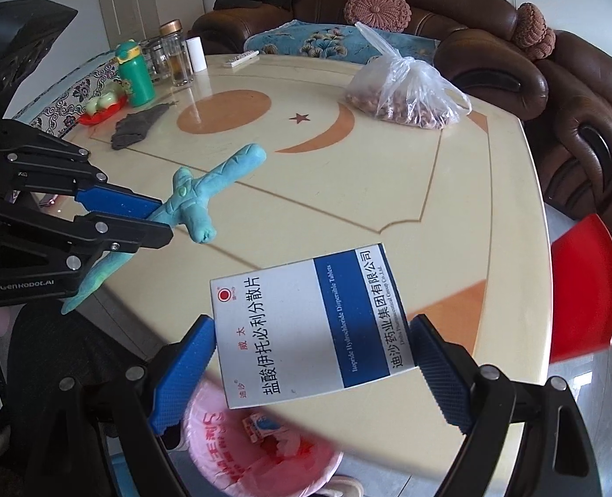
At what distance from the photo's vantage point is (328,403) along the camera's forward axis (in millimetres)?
207

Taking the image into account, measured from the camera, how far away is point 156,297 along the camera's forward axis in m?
0.267

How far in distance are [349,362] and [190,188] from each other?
12.4cm

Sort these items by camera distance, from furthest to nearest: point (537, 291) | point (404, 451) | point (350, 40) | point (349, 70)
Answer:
point (350, 40) > point (349, 70) > point (537, 291) > point (404, 451)

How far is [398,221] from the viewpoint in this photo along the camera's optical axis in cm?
31.0

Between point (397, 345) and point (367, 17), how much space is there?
5.170 feet

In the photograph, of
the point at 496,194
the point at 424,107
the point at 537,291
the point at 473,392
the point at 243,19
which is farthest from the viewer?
the point at 243,19

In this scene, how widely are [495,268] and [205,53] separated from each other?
5.751 feet

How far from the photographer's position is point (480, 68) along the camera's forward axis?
69.2 cm

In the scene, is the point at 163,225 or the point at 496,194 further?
the point at 496,194

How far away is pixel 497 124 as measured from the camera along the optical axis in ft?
1.494

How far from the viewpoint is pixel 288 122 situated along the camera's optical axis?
1.445 ft

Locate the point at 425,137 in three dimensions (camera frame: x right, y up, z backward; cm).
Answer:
(20.8, 19.2, -40.9)

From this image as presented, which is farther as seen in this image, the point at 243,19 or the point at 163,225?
the point at 243,19

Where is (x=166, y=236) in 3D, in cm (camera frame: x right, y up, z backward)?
(-8.1, 0.6, -14.1)

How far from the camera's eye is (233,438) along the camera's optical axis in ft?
1.461

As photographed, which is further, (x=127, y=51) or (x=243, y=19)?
(x=243, y=19)

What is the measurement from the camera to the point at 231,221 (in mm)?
320

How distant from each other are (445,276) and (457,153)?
24.8 centimetres

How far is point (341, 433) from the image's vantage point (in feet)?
0.626

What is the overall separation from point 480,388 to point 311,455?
51.1 cm

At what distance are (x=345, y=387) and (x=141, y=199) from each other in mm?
152

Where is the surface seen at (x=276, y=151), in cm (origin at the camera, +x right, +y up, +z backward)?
(-4.6, 14.8, -39.4)
